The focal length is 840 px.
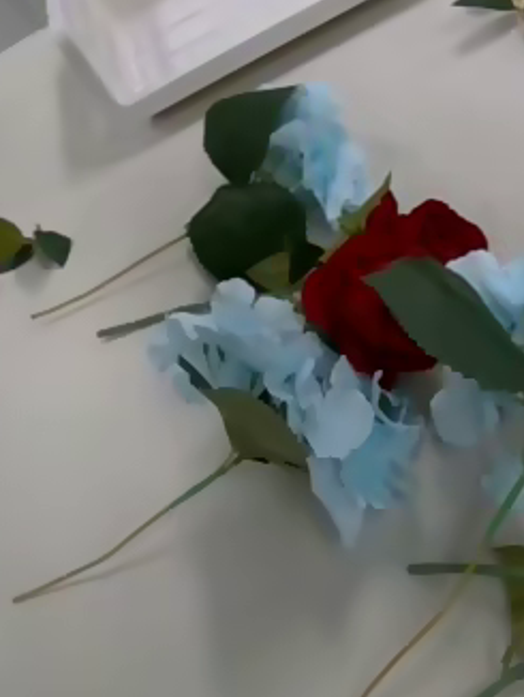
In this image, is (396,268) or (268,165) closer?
(396,268)

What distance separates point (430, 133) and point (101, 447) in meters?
0.35

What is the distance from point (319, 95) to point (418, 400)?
0.26 metres

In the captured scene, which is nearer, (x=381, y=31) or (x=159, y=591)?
(x=159, y=591)

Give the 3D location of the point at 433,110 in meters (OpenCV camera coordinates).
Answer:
(0.140, -0.193, 0.701)

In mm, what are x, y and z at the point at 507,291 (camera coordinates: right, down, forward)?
(126, -29, 428)

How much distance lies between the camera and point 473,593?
1.384ft

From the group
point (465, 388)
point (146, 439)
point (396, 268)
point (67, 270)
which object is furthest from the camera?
point (67, 270)

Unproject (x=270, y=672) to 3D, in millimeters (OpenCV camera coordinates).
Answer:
(4, 176, 442)

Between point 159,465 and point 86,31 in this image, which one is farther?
point 86,31

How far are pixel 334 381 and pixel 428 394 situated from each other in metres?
0.09

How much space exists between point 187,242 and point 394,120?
0.20m

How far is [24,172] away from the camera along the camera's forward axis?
0.93m

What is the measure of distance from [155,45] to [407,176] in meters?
0.43

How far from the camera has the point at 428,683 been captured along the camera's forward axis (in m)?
0.40

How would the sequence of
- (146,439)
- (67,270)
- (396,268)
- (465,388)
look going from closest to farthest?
(396,268)
(465,388)
(146,439)
(67,270)

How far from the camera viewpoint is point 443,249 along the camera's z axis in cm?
52.0

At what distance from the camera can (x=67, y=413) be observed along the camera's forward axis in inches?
25.70

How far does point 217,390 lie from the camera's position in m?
0.42

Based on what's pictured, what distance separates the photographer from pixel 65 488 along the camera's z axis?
1.976ft

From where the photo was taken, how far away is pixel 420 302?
38.0 centimetres

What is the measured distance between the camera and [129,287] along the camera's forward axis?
2.367 feet

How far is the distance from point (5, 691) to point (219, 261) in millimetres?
337
